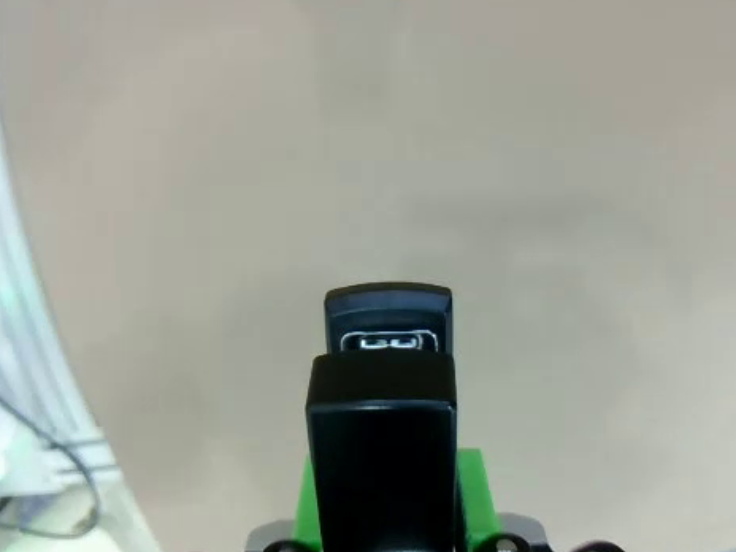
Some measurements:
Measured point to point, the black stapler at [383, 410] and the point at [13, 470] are 57.7 cm apart.
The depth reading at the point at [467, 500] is 12.5 cm.
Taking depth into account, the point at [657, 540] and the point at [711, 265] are 20.3 cm apart.
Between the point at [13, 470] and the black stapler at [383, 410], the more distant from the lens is the point at [13, 470].
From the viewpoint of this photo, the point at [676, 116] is 26.5 cm away.
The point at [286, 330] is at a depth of 31.5 cm.
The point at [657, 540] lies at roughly 34.3 cm from the camera.
